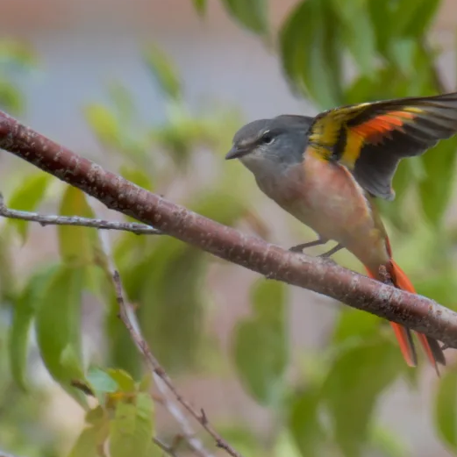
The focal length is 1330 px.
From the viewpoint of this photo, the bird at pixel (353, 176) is 62.6 centimeters away.
